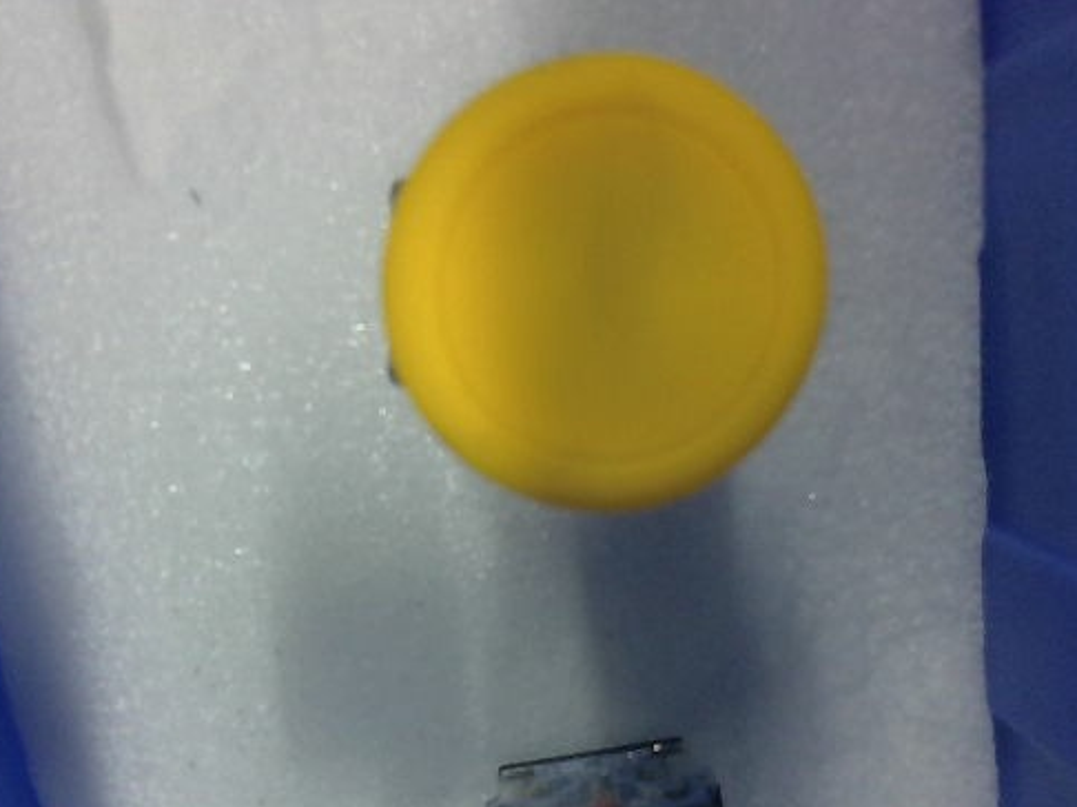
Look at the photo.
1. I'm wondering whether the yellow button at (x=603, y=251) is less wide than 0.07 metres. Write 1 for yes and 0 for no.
1
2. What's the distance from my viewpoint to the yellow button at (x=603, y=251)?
0.085 metres
